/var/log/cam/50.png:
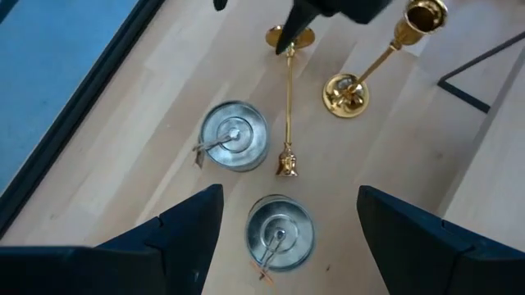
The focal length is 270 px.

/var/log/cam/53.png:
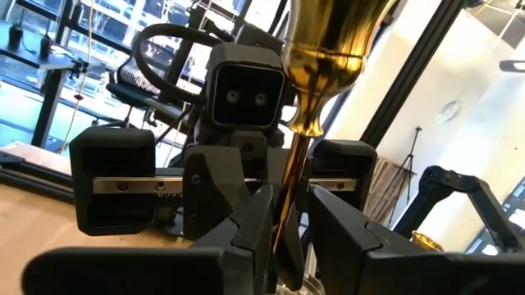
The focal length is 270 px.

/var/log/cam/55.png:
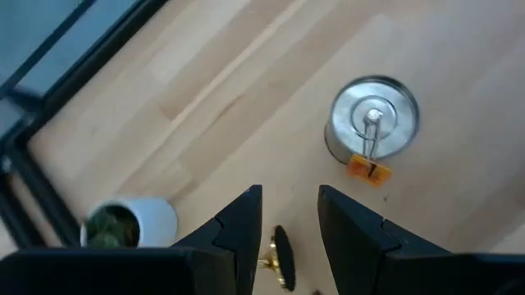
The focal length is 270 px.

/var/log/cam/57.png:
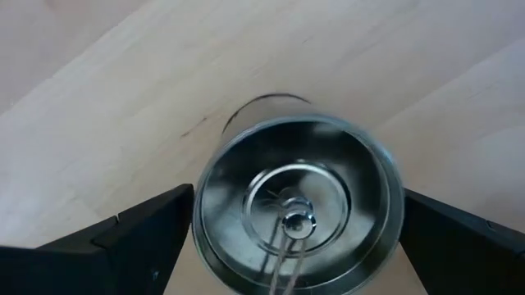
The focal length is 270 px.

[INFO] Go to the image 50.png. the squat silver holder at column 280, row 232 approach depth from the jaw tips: 14 centimetres
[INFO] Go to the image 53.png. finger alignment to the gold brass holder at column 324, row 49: 1 centimetre right, 6 centimetres up
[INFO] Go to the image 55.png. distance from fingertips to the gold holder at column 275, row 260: 17 centimetres
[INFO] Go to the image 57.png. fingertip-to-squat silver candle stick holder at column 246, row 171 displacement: 2 centimetres left, 2 centimetres up, 2 centimetres back
